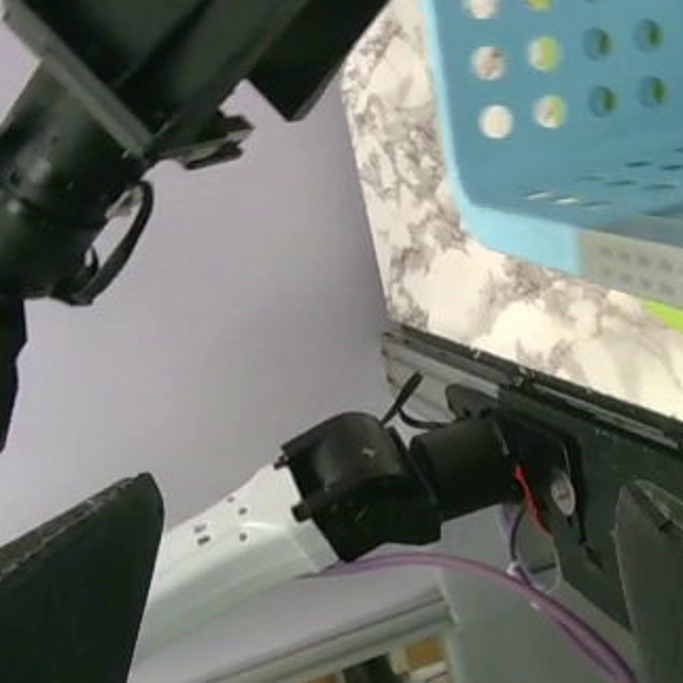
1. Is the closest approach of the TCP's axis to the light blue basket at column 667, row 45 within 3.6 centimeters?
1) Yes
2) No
2
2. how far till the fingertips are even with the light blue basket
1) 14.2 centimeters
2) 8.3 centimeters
1
